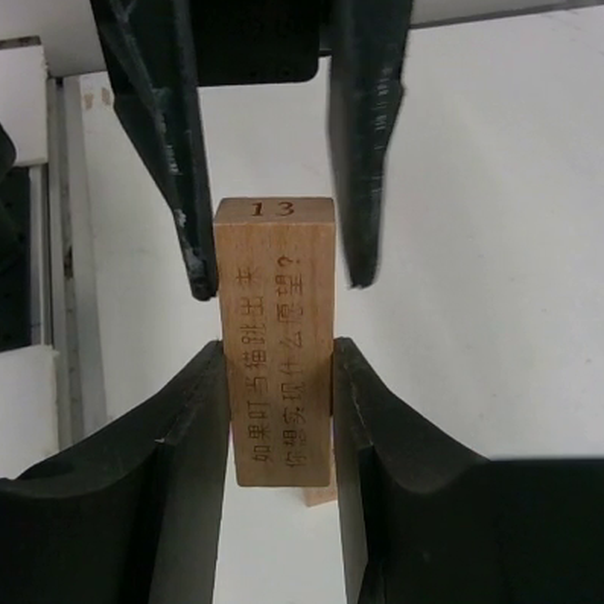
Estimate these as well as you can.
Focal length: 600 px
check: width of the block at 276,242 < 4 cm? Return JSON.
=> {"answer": true}
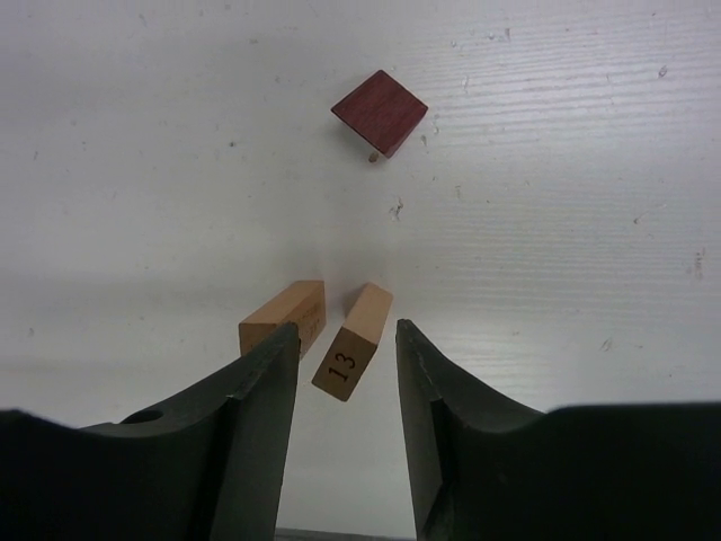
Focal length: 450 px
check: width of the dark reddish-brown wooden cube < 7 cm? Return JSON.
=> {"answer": true}
